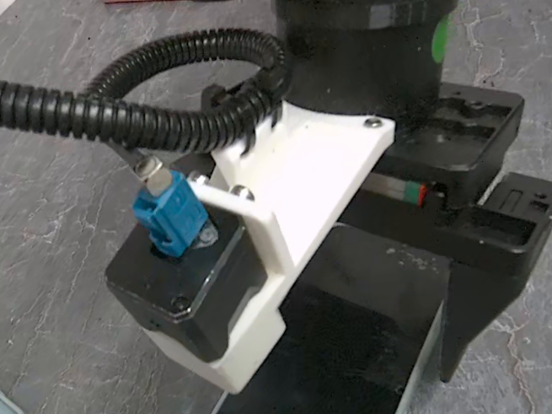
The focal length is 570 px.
the point at (198, 201) or the point at (404, 102) in front	point at (198, 201)
closest between the point at (522, 213) and the point at (509, 35)	point at (522, 213)
dist the point at (198, 201) to the point at (55, 291) (cm)	23.7
camera depth of the point at (55, 291) (cm)	33.9
more distant of the point at (97, 6) / the point at (72, 66)	point at (97, 6)
